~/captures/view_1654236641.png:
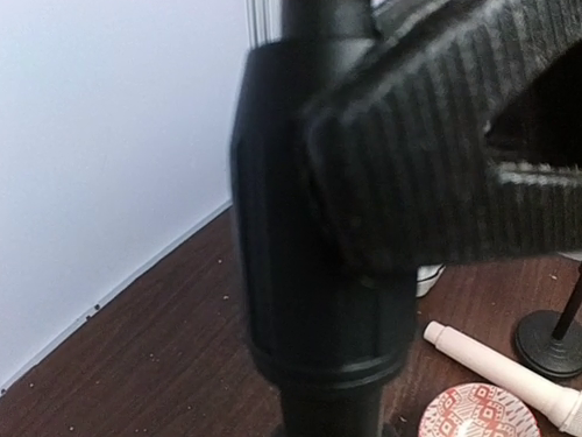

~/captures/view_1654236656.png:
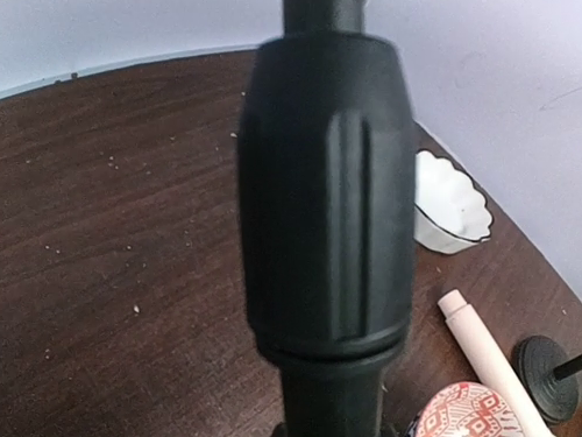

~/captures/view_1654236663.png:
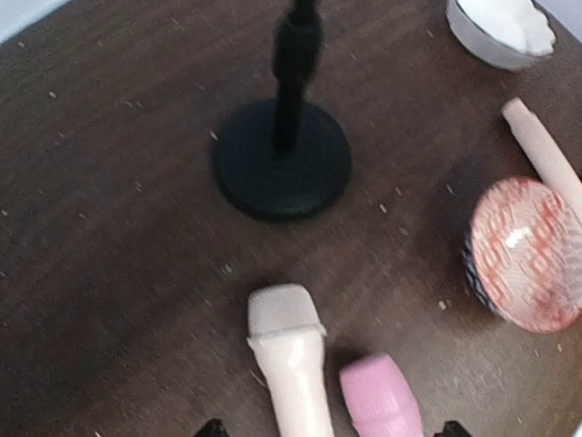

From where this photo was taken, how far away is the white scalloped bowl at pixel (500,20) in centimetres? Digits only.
39.9
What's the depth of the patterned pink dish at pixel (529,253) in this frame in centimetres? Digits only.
28.9
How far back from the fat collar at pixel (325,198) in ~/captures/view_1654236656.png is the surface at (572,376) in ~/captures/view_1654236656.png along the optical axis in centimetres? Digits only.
31.5
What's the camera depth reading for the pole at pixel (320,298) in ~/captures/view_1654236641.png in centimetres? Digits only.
4.8
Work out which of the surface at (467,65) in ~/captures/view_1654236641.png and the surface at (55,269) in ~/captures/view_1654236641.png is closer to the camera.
surface at (467,65) in ~/captures/view_1654236641.png
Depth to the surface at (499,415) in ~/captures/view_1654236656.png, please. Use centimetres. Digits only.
25.9
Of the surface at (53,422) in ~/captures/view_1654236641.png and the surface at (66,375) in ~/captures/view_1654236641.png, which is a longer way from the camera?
surface at (66,375) in ~/captures/view_1654236641.png
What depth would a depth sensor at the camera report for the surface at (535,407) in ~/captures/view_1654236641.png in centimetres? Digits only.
32.5
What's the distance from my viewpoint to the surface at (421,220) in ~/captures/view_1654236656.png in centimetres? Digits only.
39.4
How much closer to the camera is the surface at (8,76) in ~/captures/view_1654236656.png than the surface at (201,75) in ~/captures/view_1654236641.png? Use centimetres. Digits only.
31.1
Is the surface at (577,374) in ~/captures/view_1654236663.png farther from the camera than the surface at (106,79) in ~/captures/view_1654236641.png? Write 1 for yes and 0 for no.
0
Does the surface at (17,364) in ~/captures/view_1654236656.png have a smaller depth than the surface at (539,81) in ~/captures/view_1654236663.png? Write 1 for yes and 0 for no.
1
